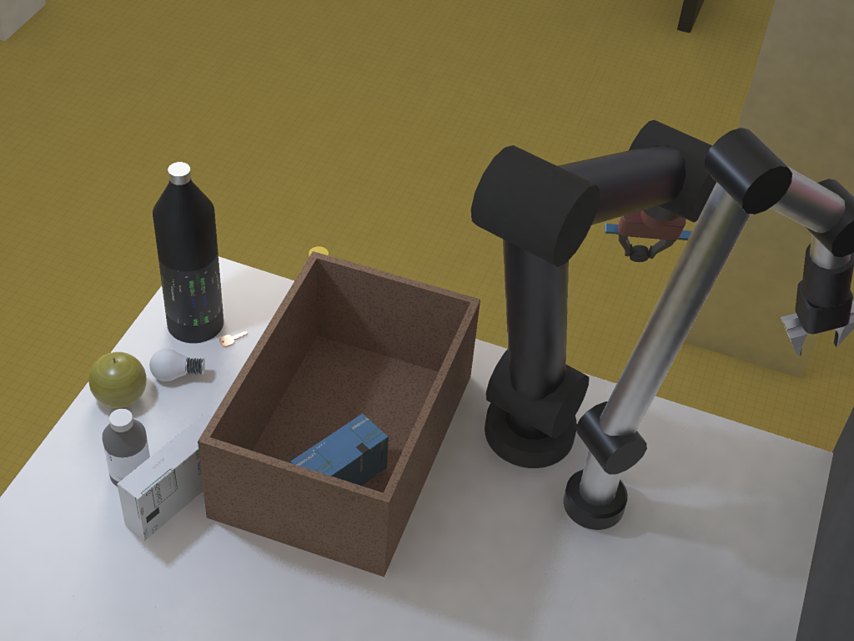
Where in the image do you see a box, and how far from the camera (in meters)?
[349, 452], 1.746 meters

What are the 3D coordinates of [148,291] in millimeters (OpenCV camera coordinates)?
(-713, -73, 3260)

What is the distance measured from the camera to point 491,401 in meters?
1.810

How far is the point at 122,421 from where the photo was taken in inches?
66.99

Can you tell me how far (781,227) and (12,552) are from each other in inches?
73.99

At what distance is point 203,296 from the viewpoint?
6.244 feet

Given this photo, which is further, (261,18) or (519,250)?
(261,18)

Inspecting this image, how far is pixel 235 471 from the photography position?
1.645 m

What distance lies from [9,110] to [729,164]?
2.837m

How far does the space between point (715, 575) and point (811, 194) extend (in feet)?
1.841

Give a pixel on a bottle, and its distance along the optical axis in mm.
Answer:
(188, 259), 1838 mm

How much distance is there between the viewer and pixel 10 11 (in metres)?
3.934

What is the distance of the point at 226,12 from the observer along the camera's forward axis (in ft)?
13.586

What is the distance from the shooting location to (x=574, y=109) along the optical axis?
3891 mm

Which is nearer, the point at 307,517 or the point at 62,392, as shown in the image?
the point at 307,517

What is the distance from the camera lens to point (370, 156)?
3682 mm

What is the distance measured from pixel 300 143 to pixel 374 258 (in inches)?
20.48

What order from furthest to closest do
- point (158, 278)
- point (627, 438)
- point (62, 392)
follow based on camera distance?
point (158, 278), point (62, 392), point (627, 438)

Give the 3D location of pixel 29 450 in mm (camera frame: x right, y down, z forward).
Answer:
(-902, 294, 2897)
